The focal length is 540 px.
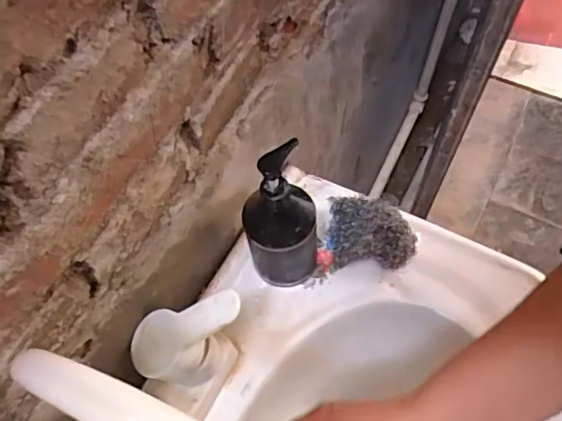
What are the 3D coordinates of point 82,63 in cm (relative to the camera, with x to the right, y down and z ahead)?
(-10.3, -7.7, 28.1)

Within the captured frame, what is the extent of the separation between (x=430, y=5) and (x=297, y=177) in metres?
0.678

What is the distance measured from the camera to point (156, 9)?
0.321 m

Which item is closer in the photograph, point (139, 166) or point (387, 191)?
point (139, 166)

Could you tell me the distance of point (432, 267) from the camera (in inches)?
23.01

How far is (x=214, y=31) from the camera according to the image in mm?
392

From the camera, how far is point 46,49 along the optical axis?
262mm

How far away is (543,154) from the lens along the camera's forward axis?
1.512 metres

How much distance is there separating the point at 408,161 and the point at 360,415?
1.194 metres

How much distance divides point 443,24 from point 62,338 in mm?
1145

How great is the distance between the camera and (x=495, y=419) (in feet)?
1.091

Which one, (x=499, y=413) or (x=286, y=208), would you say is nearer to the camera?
(x=499, y=413)

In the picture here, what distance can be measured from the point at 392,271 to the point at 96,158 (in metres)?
0.361

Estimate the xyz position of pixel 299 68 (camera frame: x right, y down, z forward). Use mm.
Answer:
(20, -151, 576)

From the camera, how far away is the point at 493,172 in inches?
60.06

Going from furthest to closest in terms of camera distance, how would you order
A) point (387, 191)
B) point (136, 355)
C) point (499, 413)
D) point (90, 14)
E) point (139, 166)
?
point (387, 191) > point (136, 355) > point (139, 166) > point (499, 413) > point (90, 14)

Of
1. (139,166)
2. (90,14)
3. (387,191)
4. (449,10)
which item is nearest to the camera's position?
(90,14)

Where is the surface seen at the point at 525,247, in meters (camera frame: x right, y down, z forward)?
(0.634, 0.097, 1.400)

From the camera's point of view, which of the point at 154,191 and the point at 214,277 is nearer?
the point at 154,191

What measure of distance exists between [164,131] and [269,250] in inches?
6.41

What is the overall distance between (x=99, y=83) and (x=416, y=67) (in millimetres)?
1113

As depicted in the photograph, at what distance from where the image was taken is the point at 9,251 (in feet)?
0.960

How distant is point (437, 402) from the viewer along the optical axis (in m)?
0.335
